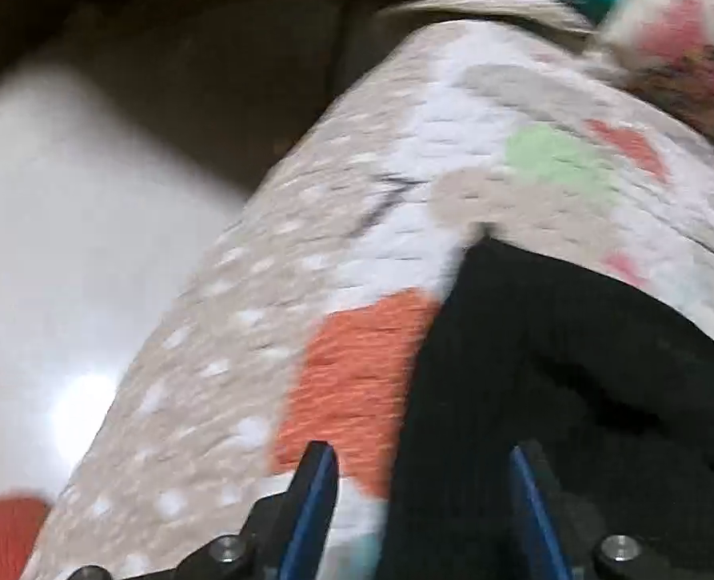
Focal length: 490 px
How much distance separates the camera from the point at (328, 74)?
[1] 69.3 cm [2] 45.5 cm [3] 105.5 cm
[1]

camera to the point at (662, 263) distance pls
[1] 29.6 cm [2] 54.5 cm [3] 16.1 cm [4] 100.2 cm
[1]

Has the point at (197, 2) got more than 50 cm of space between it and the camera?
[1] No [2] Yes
[2]

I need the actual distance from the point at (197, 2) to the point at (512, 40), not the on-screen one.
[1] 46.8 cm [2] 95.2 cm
[2]

